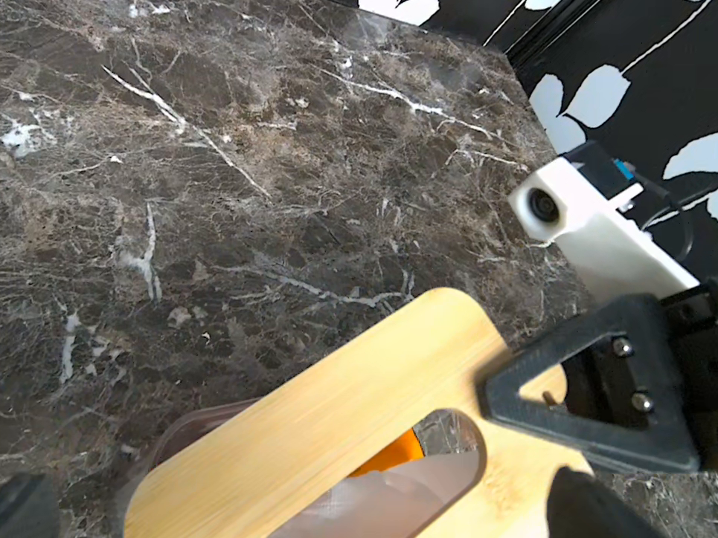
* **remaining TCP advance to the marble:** 251 millimetres
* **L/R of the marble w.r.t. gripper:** left
